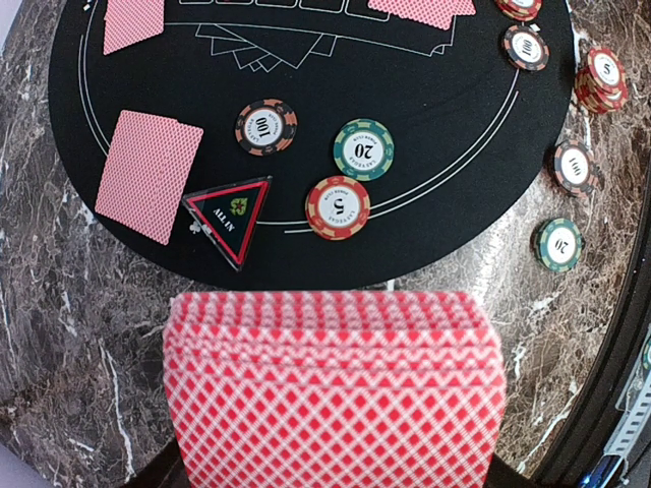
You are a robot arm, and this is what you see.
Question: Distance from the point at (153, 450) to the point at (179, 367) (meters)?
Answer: 0.31

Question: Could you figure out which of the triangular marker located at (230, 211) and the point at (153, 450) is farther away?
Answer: point at (153, 450)

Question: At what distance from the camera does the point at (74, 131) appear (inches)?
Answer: 10

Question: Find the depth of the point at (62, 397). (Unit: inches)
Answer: 11

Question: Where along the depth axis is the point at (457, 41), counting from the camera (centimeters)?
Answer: 21

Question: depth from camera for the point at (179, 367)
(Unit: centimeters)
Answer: 6

